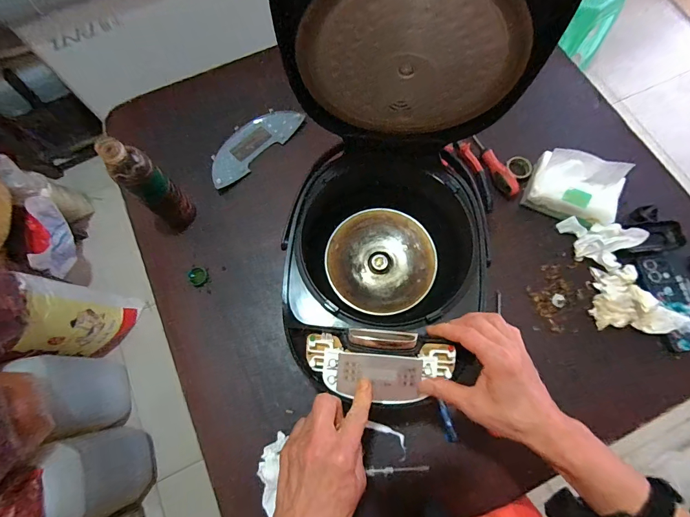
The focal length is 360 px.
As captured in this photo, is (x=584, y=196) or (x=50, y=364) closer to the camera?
(x=584, y=196)

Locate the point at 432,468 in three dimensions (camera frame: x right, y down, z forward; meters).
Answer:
(0.132, 0.316, 0.542)

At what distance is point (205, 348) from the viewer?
59.2 cm

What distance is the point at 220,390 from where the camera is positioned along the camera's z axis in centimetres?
57.9

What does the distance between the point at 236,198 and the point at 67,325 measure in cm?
80.0

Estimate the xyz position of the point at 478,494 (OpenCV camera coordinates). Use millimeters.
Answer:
(194, 344, 526)

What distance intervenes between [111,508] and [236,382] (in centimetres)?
81.0

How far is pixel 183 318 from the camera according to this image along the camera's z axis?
60.7 cm

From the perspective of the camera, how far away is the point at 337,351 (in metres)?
0.411

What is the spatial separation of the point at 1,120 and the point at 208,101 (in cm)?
126.5

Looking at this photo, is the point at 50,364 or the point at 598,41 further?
the point at 598,41

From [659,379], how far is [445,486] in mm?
381

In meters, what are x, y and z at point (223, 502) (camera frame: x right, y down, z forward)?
(-0.181, 0.363, 0.536)

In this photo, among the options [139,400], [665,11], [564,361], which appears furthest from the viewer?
[665,11]

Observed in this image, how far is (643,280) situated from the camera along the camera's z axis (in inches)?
24.20

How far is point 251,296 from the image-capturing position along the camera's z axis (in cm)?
62.7

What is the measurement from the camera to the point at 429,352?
16.16 inches

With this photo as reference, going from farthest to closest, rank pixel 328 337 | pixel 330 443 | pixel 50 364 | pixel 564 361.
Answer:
pixel 50 364 > pixel 564 361 > pixel 328 337 > pixel 330 443

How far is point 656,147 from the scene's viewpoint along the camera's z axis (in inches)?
61.56

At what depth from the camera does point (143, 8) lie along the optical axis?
1.029m

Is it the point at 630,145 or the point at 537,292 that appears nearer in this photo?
the point at 537,292

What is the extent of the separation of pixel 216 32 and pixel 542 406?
1.340 m

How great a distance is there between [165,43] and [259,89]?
592 millimetres
